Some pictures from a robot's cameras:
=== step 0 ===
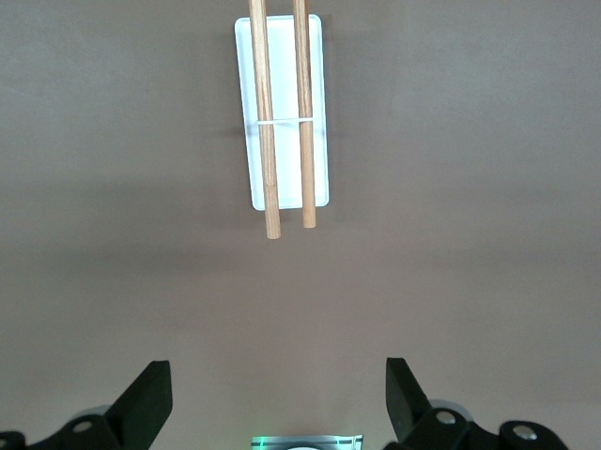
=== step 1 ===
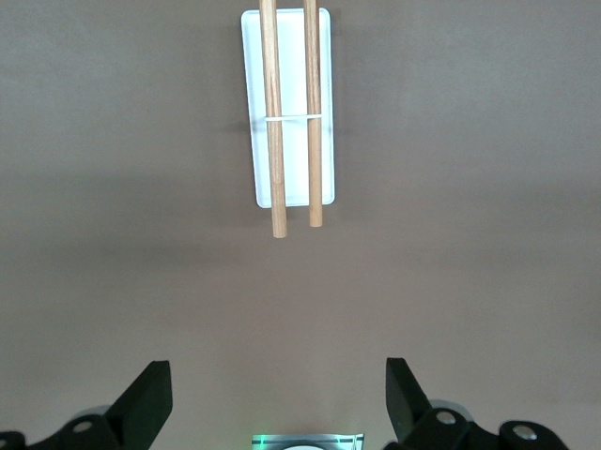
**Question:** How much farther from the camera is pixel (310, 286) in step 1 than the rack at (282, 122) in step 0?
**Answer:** 7.1 inches

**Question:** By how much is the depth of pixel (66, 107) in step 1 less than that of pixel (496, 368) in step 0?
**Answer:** 5.9 inches

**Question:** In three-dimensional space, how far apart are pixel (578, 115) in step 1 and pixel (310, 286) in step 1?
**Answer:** 16.9 inches

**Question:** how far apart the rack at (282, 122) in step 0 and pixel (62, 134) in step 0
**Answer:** 12.2 inches

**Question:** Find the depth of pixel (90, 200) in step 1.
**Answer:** 18.9 inches

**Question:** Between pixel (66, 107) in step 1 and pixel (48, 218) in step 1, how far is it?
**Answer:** 5.9 inches

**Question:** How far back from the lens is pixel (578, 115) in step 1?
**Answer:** 19.0 inches

